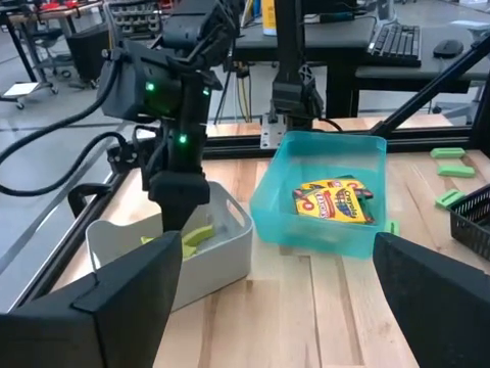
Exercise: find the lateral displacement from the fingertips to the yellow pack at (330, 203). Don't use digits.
Right by eleven centimetres
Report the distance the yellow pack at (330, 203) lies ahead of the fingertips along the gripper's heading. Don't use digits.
Thirty-seven centimetres
